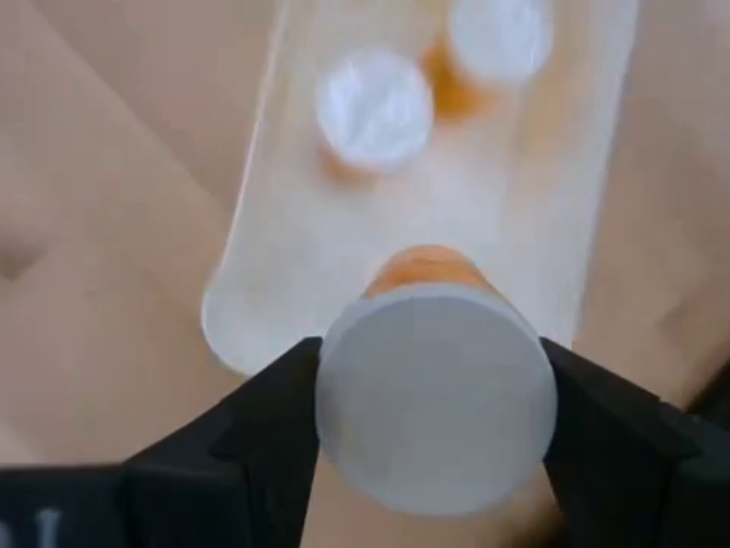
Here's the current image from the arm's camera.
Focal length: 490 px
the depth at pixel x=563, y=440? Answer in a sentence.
The depth is 88mm.

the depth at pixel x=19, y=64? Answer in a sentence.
The depth is 232mm.

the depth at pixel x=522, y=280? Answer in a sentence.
The depth is 269mm.

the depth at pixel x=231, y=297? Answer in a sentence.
The depth is 249mm.

